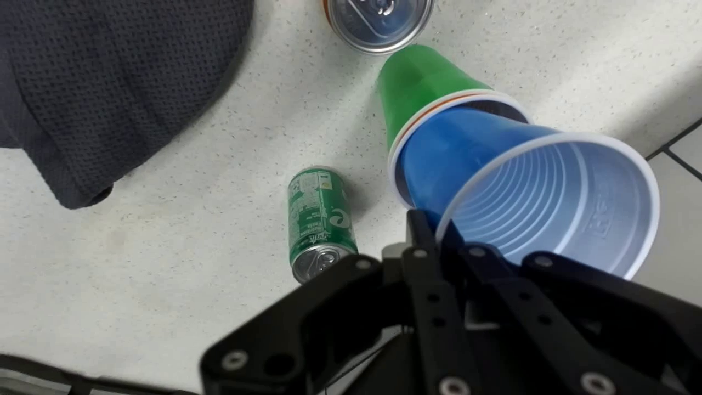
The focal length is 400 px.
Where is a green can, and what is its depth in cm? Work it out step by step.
Position in the image: (322, 240)
Opposite edges: (289, 228), (349, 216)
Apparent span = √((349 − 289)² + (228 − 216)²) = 61 px
Actual span ≈ 5.3 cm
Depth = focal length × actual span ÷ apparent span = 400 × 5.3 ÷ 61 = 34.8 cm
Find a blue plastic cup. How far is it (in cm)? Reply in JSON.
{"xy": [539, 188], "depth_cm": 20.3}
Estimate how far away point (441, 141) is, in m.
0.180
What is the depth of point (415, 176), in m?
0.189
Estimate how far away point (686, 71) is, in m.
0.377
